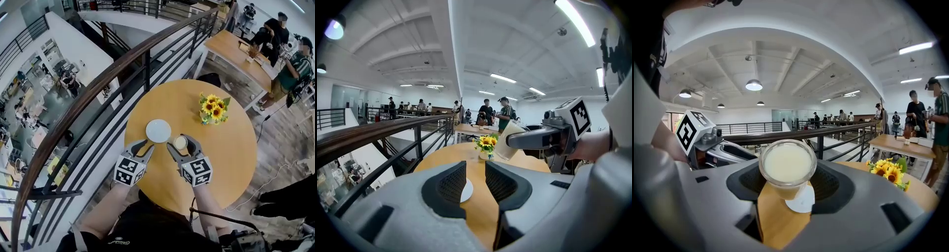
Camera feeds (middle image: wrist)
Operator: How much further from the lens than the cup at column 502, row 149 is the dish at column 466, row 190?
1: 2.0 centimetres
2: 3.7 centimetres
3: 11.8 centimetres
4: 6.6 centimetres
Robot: 3
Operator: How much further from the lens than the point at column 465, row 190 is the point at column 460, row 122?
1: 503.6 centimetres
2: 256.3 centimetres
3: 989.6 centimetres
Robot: 2
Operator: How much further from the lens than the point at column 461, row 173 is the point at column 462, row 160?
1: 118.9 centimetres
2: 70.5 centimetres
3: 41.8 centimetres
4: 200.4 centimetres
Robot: 3
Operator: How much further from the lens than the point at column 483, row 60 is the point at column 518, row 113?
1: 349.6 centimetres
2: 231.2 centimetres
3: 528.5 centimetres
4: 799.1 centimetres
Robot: 1
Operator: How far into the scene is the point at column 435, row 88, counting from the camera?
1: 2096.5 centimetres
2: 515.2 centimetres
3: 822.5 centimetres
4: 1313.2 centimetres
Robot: 2
